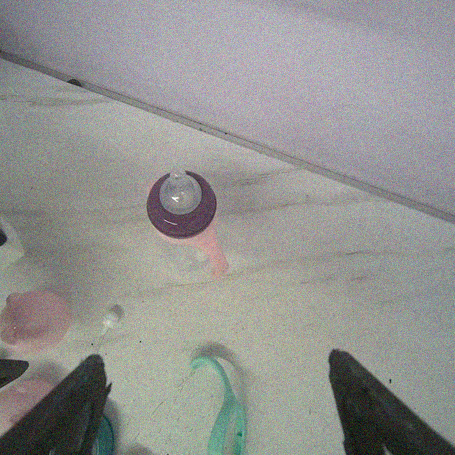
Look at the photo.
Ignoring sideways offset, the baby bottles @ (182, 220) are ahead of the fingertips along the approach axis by 14.8 centimeters.
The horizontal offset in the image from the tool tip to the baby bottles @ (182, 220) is 3.2 centimeters to the left.
